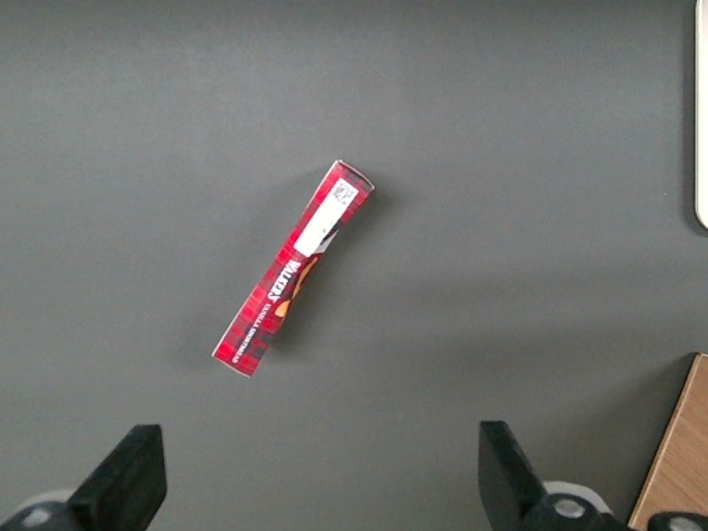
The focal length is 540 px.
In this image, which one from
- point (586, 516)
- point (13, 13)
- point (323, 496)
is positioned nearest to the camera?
point (586, 516)

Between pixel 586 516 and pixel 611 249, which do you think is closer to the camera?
pixel 586 516

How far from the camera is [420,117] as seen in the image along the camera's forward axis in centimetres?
55.3

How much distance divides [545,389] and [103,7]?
0.618 metres

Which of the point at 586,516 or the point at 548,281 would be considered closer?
the point at 586,516

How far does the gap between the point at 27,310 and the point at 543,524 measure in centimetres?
62.6

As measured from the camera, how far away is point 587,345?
598 millimetres

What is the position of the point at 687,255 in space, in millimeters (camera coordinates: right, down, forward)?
(364, -11, 582)

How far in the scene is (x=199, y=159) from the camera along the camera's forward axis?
55.9 centimetres

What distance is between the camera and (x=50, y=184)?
0.563m

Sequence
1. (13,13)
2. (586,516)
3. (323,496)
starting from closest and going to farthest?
(586,516) → (13,13) → (323,496)

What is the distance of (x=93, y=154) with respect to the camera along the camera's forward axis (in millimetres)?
558

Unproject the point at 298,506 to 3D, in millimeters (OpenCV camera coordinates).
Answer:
(-64, 279, 628)

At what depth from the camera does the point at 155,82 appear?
546 millimetres

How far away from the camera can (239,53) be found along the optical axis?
0.540m

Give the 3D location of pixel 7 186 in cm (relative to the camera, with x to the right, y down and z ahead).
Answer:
(-36.3, -8.3, 56.3)

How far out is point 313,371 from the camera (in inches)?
23.57

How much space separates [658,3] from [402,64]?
0.267 meters

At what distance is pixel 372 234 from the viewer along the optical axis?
0.574 metres

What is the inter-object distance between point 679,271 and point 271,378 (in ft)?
1.516

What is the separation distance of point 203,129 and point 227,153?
0.111ft

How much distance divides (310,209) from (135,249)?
0.214 meters

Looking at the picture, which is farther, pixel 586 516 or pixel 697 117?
pixel 697 117
